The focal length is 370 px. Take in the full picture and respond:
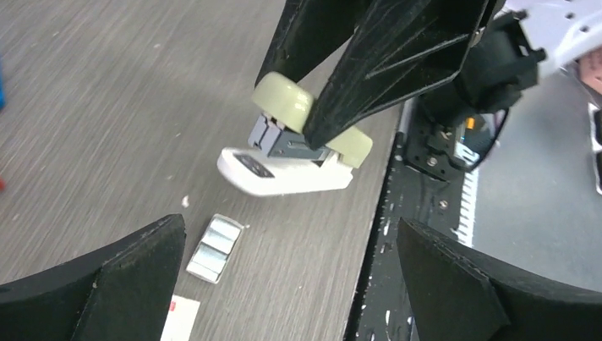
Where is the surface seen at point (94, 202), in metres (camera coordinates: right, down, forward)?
(-0.178, 0.028, 0.309)

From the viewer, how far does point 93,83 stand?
34.4 cm

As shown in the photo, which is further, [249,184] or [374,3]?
[249,184]

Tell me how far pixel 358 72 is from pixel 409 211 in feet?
1.072

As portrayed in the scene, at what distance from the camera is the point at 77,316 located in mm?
75

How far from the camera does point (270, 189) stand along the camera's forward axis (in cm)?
16.2

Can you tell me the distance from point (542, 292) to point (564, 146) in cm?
65.2

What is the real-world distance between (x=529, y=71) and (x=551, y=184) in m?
0.269

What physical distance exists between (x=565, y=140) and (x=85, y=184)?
68.8 cm

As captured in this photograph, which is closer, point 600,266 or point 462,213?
point 462,213

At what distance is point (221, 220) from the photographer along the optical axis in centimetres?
33.2

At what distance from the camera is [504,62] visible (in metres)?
0.372

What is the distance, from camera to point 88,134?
1.070 ft

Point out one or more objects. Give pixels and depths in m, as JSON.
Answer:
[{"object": "stapler", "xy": [293, 155], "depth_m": 0.170}, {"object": "staples", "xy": [215, 248], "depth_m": 0.321}]

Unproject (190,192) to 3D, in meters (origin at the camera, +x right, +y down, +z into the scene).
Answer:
(-0.105, 0.021, 0.343)

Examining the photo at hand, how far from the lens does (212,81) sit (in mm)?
393

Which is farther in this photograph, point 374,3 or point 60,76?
point 60,76

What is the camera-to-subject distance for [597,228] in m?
0.553
